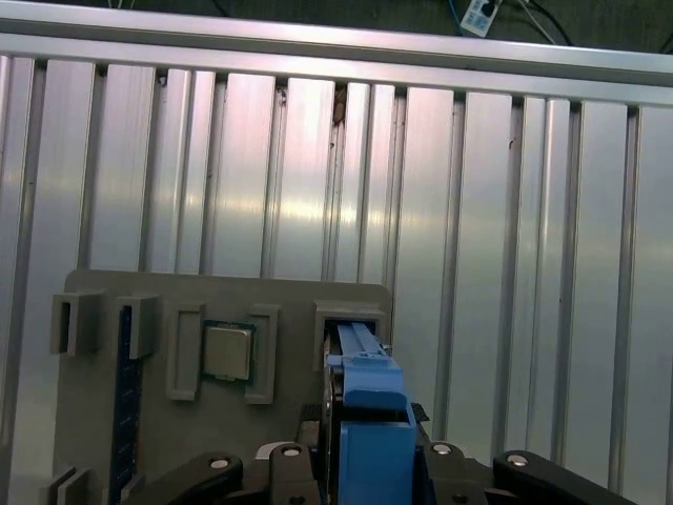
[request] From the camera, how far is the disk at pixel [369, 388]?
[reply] 12 cm or so.
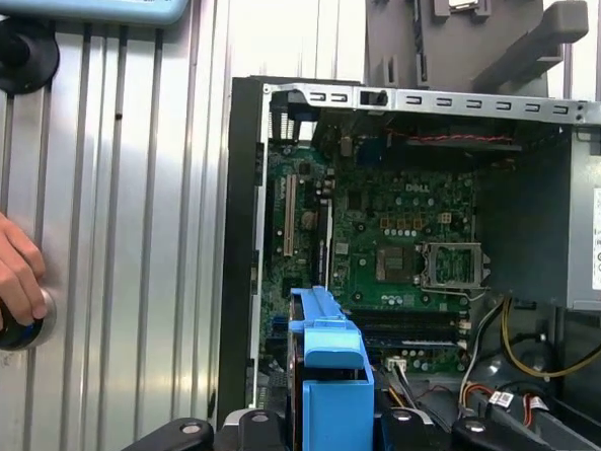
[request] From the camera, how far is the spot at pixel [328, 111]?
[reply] 31 cm or so.
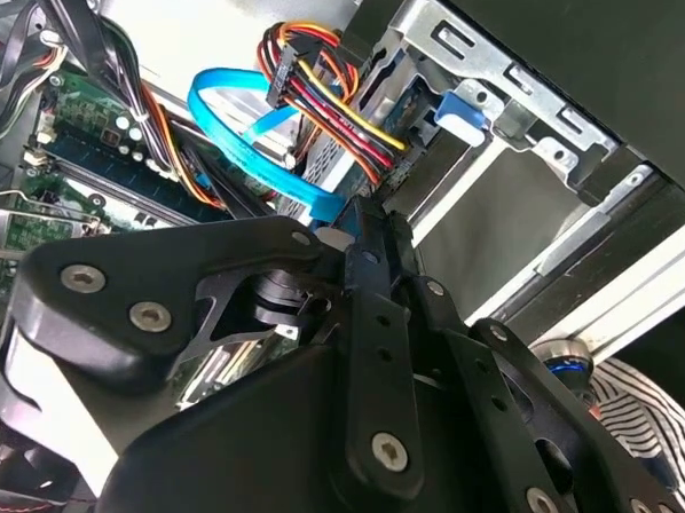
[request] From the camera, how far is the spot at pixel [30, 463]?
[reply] 31 cm or so.
